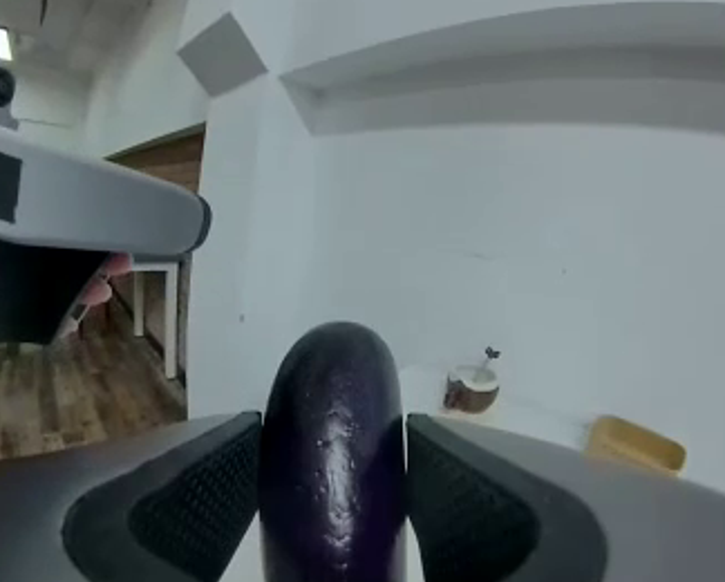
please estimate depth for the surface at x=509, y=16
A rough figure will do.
47cm.
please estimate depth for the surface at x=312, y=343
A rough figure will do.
12cm.
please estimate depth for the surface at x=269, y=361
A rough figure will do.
111cm.
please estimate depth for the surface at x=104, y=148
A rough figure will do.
300cm.
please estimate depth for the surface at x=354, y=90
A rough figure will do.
89cm.
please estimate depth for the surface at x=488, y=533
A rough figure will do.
7cm.
